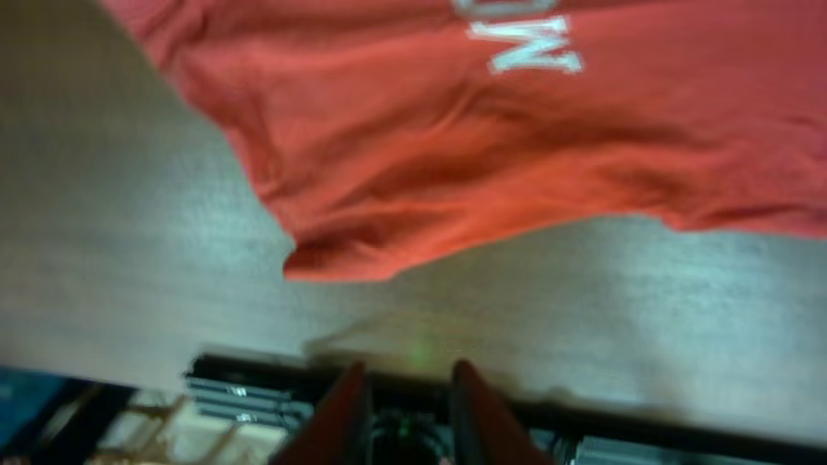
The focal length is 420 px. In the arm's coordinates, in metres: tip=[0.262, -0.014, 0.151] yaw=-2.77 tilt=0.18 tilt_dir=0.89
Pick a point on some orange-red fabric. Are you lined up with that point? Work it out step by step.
Orange-red fabric: pixel (420, 153)
Going straight down, the gripper lands at: (459, 149)
Error right in the image ≈ -0.021 m
Error up in the image ≈ -0.004 m
Image right, in the arm's axes = (cos(yaw), sin(yaw)) = (cos(-2.77), sin(-2.77)) = (-0.932, -0.363)
Image up, in the arm's axes = (-sin(yaw), cos(yaw)) = (0.363, -0.932)
Move = error right × image right + error up × image up = -0.021 × (-0.932, -0.363) + (-0.004) × (0.363, -0.932) = (0.018, 0.011) m
New position = tip + move = (0.262, -0.014) + (0.018, 0.011) = (0.280, -0.003) m
Length of the move = √(0.018² + 0.011²) = 0.021 m
Lined up (within 0.02 m)? 0.021 ≥ 0.02, so no
